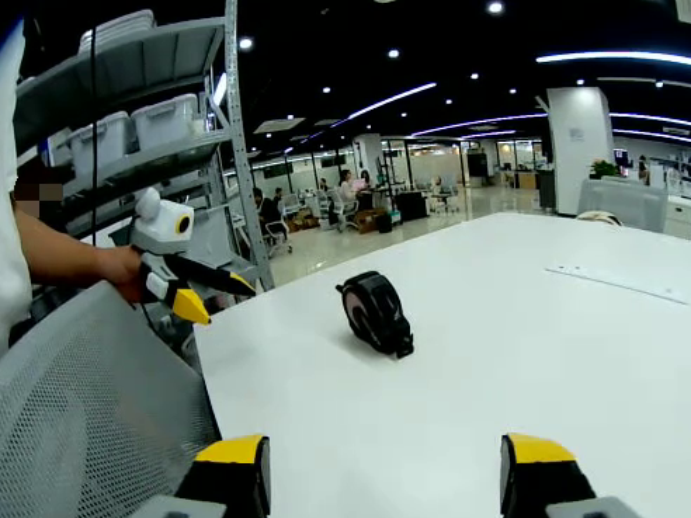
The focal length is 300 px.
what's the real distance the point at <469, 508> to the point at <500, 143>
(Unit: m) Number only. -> 6.43
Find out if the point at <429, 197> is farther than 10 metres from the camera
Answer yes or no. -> No.
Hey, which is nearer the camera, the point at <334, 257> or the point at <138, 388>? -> point at <138, 388>
